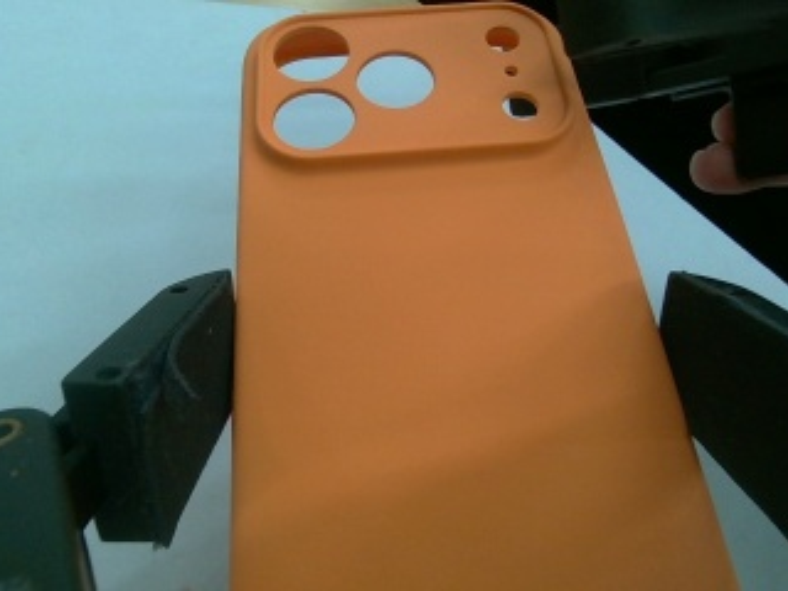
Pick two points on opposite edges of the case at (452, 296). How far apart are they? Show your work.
Actual size ≈ 6.6 cm
Opposite edges: (237, 296), (643, 296)
Apparent size = 643 − 237 = 406 px
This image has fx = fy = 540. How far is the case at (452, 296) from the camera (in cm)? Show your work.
Distance from the camera = focal length × actual size ÷ apparent size = 540 × 6.6 ÷ 406 = 8.8 cm
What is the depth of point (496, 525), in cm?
7.3
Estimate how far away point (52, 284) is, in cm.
17.1
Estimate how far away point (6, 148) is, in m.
0.200
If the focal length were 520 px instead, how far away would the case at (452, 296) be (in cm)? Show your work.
Distance from the camera = focal length × actual size ÷ apparent size = 520 × 6.6 ÷ 406 = 8.5 cm
